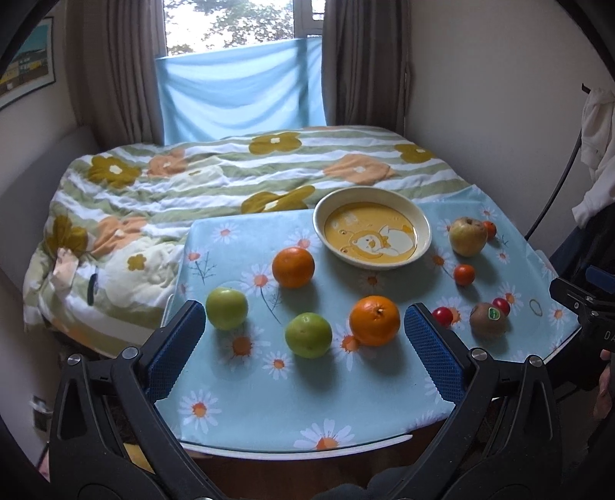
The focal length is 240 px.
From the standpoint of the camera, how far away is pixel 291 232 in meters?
0.407

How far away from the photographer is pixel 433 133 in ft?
3.781

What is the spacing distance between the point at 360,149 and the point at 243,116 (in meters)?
0.838

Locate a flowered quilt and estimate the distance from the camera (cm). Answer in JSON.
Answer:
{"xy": [215, 180], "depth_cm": 90.1}

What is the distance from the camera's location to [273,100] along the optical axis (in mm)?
1380

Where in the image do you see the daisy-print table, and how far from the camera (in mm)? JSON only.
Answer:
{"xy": [300, 407], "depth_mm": 204}

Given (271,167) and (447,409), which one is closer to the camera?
(447,409)

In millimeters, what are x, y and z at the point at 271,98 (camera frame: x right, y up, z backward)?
(-229, 901, -1370)

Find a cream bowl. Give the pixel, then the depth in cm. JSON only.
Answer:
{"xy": [421, 222], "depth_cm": 37.7}

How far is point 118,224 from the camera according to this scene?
713 mm

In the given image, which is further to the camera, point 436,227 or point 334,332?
point 436,227

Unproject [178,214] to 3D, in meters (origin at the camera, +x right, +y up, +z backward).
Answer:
(-0.458, 0.073, -0.765)

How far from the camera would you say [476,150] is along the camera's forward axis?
87.1 centimetres

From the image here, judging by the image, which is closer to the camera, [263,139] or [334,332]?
[334,332]

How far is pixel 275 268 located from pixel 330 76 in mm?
1387

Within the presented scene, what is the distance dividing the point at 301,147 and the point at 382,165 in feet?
1.271

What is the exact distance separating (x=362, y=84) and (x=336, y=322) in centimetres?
150.1

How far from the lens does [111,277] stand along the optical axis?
517mm

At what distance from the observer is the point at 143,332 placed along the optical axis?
0.499m

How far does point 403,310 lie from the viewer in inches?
11.32
